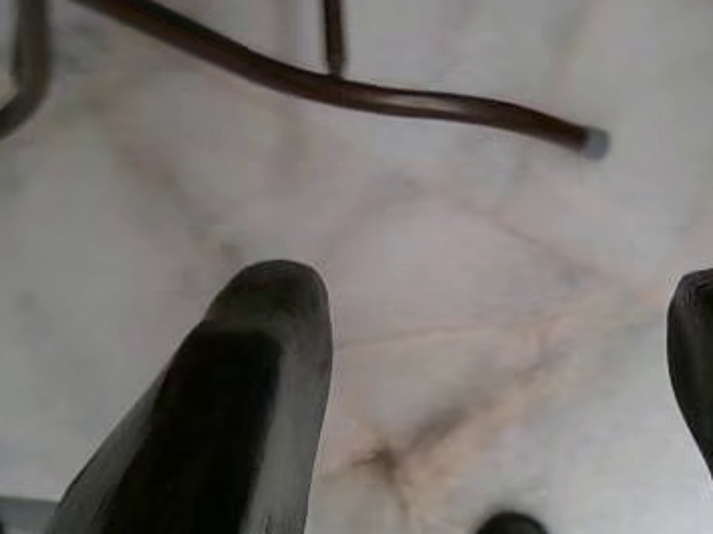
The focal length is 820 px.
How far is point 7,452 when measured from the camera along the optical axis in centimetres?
75.4

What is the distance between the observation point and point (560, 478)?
0.635 metres

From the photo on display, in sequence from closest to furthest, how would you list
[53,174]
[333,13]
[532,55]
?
[333,13], [532,55], [53,174]

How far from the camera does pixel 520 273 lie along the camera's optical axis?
67.3 cm

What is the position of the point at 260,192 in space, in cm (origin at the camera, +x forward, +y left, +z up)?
(74.2, 8.7, 6.7)

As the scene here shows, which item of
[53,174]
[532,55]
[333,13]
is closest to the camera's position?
[333,13]

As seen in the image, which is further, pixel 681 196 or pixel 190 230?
pixel 190 230

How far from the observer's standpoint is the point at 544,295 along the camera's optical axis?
666 mm

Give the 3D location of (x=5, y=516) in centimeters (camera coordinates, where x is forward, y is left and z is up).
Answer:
(43.9, 18.7, -13.3)

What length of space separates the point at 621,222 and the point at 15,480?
1.904 feet

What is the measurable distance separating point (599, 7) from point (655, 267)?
0.241 m

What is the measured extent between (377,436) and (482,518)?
0.105m

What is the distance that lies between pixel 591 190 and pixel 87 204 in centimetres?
47.6

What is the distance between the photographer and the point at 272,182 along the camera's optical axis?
741 mm

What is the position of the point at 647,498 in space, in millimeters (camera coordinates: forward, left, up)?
(621, -224, -178)

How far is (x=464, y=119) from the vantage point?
2.003ft

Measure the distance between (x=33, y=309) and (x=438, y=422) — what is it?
40.6 centimetres

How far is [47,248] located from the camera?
0.800 metres

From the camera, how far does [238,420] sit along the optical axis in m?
0.065

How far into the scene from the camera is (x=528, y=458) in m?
0.643

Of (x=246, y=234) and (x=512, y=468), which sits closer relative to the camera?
(x=512, y=468)

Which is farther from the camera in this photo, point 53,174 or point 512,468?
point 53,174

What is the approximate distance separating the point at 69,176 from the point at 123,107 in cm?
8.7
